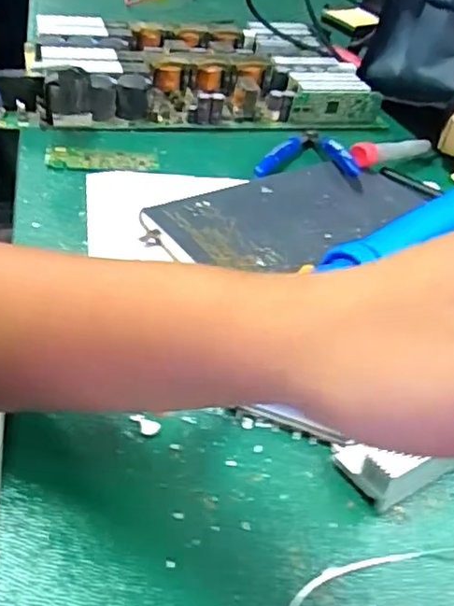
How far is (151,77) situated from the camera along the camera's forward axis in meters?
0.558

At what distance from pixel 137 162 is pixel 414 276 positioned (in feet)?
1.206

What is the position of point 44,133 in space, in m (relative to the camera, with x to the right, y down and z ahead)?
(-0.159, -0.148, 0.521)

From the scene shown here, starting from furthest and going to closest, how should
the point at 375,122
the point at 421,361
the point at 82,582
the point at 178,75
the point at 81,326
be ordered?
the point at 375,122, the point at 178,75, the point at 82,582, the point at 81,326, the point at 421,361

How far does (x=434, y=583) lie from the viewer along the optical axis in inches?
11.01

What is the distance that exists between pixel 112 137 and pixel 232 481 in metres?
0.341

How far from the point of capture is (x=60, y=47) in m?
0.581

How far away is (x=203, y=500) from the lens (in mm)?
286

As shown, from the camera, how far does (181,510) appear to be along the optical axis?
28.1 cm

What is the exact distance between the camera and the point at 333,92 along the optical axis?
589 mm

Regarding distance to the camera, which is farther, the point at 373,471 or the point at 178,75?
the point at 178,75

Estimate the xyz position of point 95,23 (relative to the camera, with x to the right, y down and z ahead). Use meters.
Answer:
(-0.141, -0.302, 0.643)

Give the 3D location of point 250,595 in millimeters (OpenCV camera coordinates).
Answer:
(8, 115, 260)

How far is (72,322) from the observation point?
0.229 meters

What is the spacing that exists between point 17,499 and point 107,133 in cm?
35.3

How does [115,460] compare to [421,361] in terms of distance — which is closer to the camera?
[421,361]

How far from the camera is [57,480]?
279 mm

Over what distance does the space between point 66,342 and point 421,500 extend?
0.185 m

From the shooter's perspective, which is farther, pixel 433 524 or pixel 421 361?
pixel 433 524

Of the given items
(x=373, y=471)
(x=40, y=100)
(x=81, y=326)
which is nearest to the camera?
(x=81, y=326)

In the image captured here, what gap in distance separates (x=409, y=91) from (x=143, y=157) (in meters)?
0.279

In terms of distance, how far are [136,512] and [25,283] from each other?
11.3 centimetres

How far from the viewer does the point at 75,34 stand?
0.621 metres
